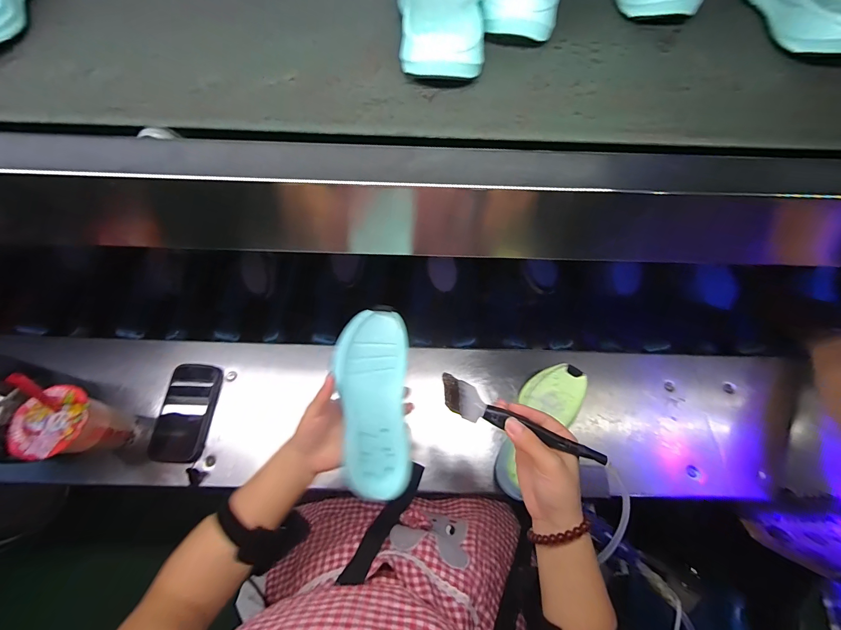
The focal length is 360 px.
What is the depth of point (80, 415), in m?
0.459
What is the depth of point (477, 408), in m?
0.351
